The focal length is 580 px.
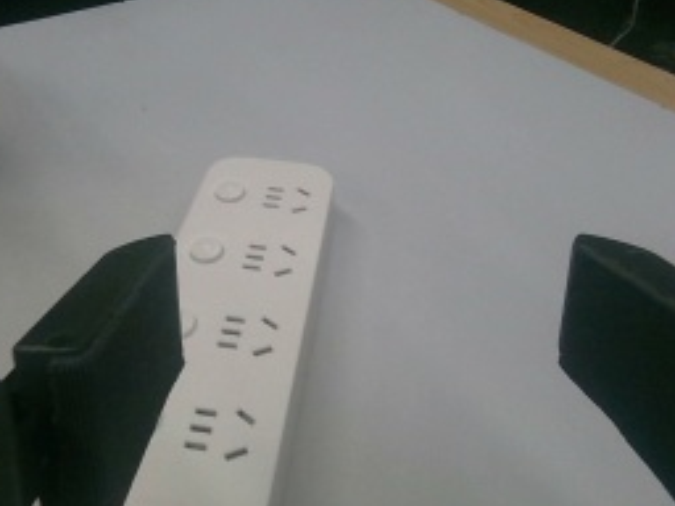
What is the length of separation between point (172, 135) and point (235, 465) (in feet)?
0.824

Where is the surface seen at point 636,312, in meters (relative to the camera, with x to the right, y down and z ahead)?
(0.042, 0.008, 0.083)

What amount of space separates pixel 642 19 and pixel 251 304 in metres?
2.140

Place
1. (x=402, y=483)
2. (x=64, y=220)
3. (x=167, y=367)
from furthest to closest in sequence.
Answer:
(x=64, y=220) → (x=402, y=483) → (x=167, y=367)

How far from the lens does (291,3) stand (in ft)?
1.774

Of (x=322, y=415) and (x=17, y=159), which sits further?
(x=17, y=159)

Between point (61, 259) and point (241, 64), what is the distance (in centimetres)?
23.0

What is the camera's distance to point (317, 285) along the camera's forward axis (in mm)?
268

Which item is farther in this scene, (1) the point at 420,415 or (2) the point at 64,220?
(2) the point at 64,220

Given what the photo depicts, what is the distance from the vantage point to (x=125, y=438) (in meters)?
0.074

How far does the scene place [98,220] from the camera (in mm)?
316

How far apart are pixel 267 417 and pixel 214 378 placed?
26mm

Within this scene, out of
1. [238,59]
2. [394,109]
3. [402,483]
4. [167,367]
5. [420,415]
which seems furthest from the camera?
[238,59]

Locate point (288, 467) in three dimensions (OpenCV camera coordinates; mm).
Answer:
(-19, 82, 220)

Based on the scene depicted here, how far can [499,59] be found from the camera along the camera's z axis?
0.475 m

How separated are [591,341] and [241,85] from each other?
38.2 centimetres

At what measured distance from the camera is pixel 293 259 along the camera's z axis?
0.853 ft

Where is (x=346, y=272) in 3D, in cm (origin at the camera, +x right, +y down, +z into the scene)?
(0.4, 1.0, 30.0)

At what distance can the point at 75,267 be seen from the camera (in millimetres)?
291

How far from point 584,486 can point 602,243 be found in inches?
6.75

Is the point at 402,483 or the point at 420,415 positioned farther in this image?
the point at 420,415

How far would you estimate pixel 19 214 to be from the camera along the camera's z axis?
0.315m

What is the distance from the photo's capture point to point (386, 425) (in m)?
0.241
